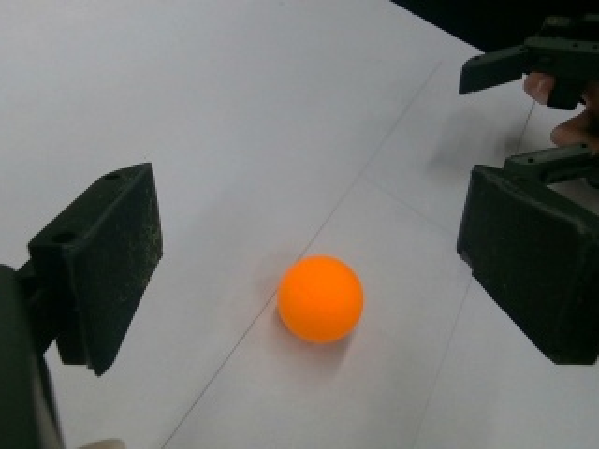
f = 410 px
The surface at (135, 216) or the surface at (92, 60): which one is farther away from the camera?
Answer: the surface at (92, 60)
Not the pixel distance, the real one: how far is the ball at pixel (319, 300) from the surface at (543, 320)? No need to be exact. Don't use digits.
Answer: four inches
